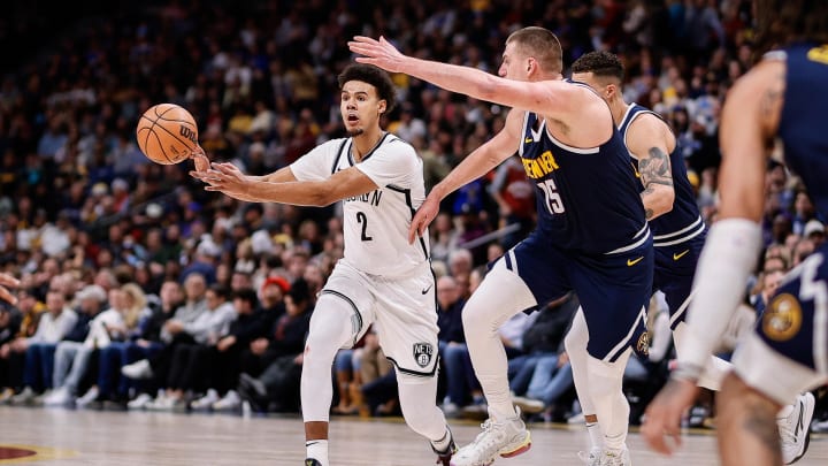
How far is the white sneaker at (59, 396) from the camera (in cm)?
1461.7
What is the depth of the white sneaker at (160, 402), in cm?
1377.3
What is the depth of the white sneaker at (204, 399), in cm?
1346.9
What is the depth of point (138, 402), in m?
14.039
